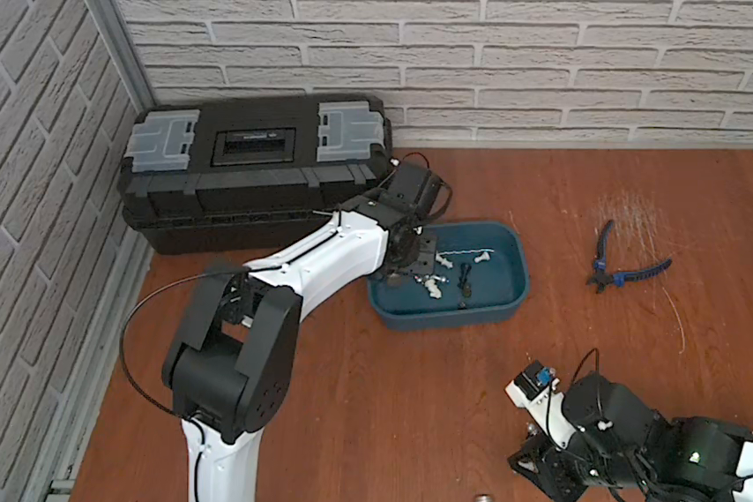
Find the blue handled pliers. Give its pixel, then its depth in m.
(600, 278), 1.032 m
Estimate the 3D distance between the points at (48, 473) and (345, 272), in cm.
60.6
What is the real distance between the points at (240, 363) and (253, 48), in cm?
72.1
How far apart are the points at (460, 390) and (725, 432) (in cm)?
41.4
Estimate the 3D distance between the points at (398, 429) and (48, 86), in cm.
68.8
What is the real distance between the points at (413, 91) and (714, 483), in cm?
81.9
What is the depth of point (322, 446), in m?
0.875
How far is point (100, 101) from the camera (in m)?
1.038
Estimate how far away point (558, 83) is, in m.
1.164
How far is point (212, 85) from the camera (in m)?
1.160
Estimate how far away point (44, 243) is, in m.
0.893
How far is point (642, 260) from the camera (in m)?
1.066
